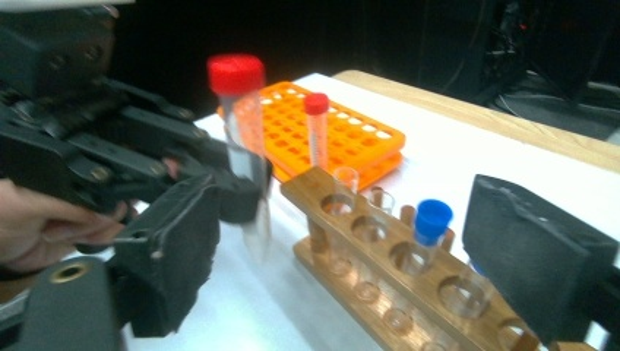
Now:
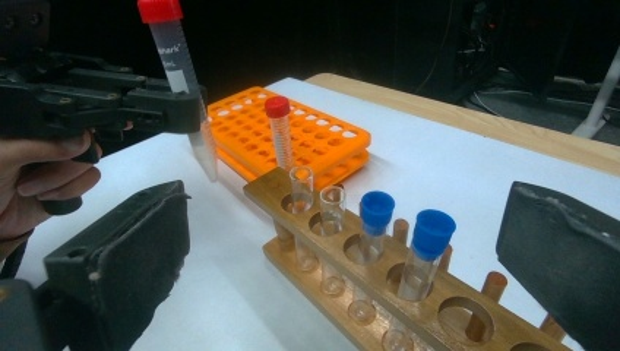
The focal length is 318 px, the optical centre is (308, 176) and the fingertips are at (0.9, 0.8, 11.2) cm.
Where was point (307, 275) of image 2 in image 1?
[338, 278]
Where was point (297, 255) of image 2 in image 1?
[330, 256]
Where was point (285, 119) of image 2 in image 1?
[323, 117]
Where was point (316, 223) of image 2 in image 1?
[357, 226]
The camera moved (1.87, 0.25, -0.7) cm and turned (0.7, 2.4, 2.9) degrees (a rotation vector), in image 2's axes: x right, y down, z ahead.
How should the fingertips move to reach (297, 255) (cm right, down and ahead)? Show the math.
Match in image 1: (330, 256)
Lens distortion: small
Corrected for the turn = (330, 256) rotated by (-0.7, -2.4, -2.9) degrees = (321, 259)
Shift in x = 321 - 297 = 24 px
Pixels from centre = 321 - 308 = 13 px
Depth = (focal length · move right - pixels from centre · move ahead) / shift = (318 · 1.87 - 13 · (-0.7)) / 24 = (594.66 - (-9.1)) / 24 = 603.76 / 24 = 25.2 cm
Right of the camera = (x - centre x) · depth / focal length = (297 - 308) · 25.2 / 318 = -0.9 cm
Down from the camera = (y - centre y) · depth / focal length = (255 - 176) · 25.2 / 318 = 6.3 cm
From the fingertips = (right, down, depth) - fingertips = (-0.9, 6.3, 25.2) - (0.9, 0.8, 11.2) = (-1.8, 5.5, 14.0) cm
Between the fingers? no
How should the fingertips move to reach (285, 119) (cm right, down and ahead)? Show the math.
Match in image 1: (323, 117)
Lens distortion: small
Corrected for the turn = (323, 117) rotated by (-0.7, -2.4, -2.9) degrees = (307, 121)
Shift in x = 307 - 285 = 22 px
Pixels from centre = 307 - 308 = -1 px
Depth = (focal length · move right - pixels from centre · move ahead) / shift = (318 · 1.87 - (-1) · (-0.7)) / 22 = (594.66 - 0.7) / 22 = 593.96 / 22 = 27.0 cm
Right of the camera = (x - centre x) · depth / focal length = (285 - 308) · 27.0 / 318 = -2.0 cm
Down from the camera = (y - centre y) · depth / focal length = (119 - 176) · 27.0 / 318 = -4.8 cm
From the fingertips = (right, down, depth) - fingertips = (-2.0, -4.8, 27.0) - (0.9, 0.8, 11.2) = (-2.9, -5.6, 15.8) cm
Between the fingers? no
